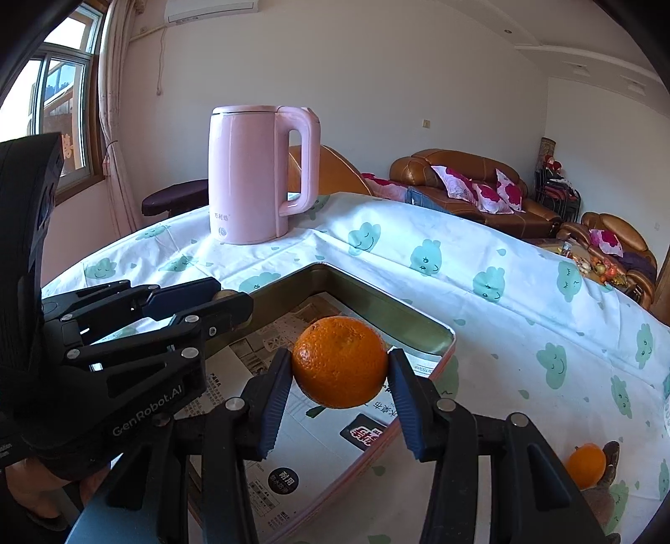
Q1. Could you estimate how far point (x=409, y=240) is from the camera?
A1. 13.6 inches

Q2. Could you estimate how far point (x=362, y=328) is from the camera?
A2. 4.6 inches

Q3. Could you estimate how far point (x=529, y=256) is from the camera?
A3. 10.7 inches

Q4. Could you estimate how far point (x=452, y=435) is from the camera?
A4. 2.4 inches

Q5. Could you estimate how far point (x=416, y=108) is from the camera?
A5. 79.3 inches

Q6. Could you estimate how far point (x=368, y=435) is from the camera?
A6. 6.0 inches

